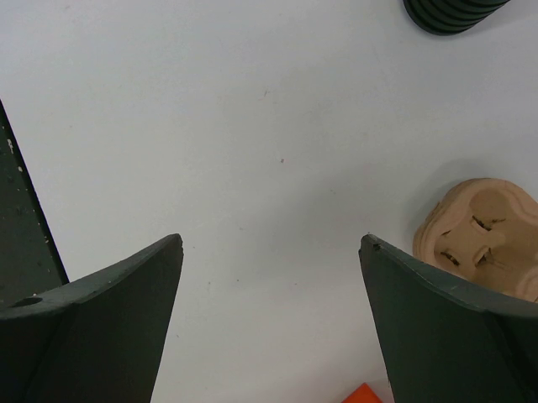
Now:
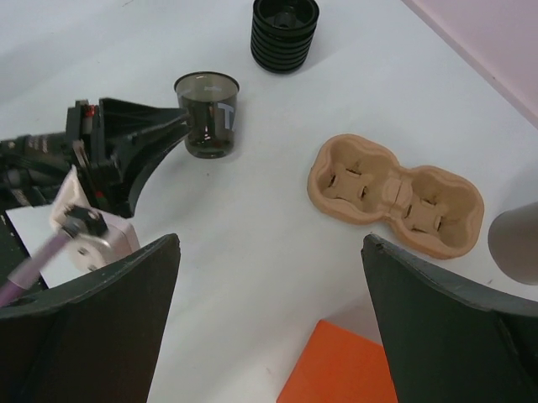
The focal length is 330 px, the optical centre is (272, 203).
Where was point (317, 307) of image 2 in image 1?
[366, 369]
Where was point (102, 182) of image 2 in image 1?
moved
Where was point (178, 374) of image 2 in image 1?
[188, 390]
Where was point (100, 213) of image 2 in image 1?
moved
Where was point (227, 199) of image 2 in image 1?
[298, 203]
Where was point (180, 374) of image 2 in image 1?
[190, 390]
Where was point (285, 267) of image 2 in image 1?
[344, 312]
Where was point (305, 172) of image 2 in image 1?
[412, 197]
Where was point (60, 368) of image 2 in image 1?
on the gripper
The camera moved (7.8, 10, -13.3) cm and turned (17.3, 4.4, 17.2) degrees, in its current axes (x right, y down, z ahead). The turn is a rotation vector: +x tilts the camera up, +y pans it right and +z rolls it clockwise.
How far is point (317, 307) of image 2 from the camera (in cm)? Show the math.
In image 1: (366, 369)
Lens distortion: small
With the camera's turn undone = (366, 369) rotated by (-17.3, -4.4, -17.2) degrees = (426, 470)
Parallax in y = 470 - 307 = 163 px
Pixels from centre = 470 - 203 = 267 px
Depth = (focal length × move down - pixels from centre × move ahead) / parallax = (330 × 10 - 267 × (-13.3)) / 163 = (3300 - (-3551.1)) / 163 = 6851.1 / 163 = 42.0 cm
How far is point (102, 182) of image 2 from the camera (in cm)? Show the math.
In image 1: it moved, so can't triangulate
Depth by eye ≈ 24.9 cm
